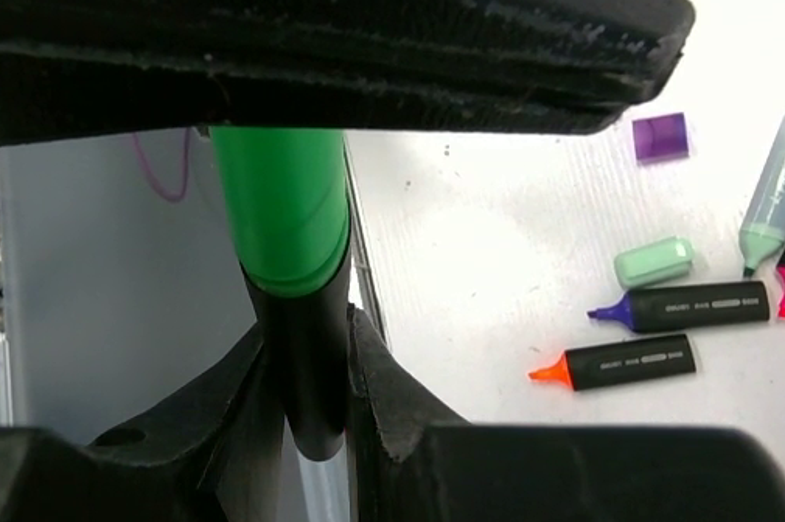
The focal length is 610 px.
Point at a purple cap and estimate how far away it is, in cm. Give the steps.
Pixel: (661, 135)
Edges: (657, 117), (663, 161)
Size in the image = sqrt((663 - 657)^2 + (161 - 117)^2) = 44 px
True size ≈ 2.9 cm
Distance from the camera = focal length * true size / size in the image = 610 * 2.9 / 44 = 40.2 cm
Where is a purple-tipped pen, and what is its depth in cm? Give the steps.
Pixel: (681, 306)
Edges: (677, 287), (680, 330)
Size in the image = sqrt((680 - 677)^2 + (330 - 287)^2) = 43 px
True size ≈ 2.7 cm
Distance from the camera = focal length * true size / size in the image = 610 * 2.7 / 43 = 38.3 cm
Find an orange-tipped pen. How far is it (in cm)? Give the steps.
Pixel: (619, 365)
Edges: (531, 376), (692, 354)
Size in the image = sqrt((692 - 531)^2 + (376 - 354)^2) = 162 px
True size ≈ 9.9 cm
Distance from the camera = focal length * true size / size in the image = 610 * 9.9 / 162 = 37.3 cm
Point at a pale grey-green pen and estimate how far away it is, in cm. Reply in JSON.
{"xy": [779, 210], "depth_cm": 35.0}
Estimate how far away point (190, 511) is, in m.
0.053
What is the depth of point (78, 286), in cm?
70.0
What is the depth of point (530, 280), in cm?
43.4
